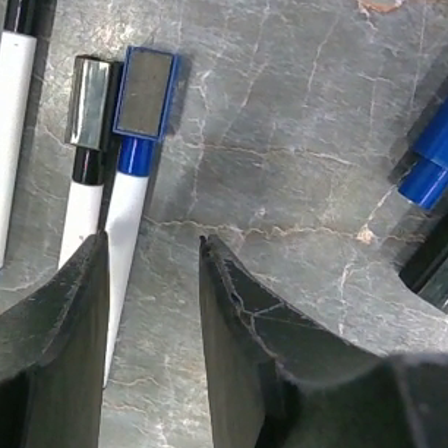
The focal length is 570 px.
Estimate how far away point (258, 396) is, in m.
0.062
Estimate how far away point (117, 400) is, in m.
0.178
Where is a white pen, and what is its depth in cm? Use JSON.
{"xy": [94, 91], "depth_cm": 14.6}
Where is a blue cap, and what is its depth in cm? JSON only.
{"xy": [426, 180], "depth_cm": 14.2}
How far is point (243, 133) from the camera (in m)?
0.155
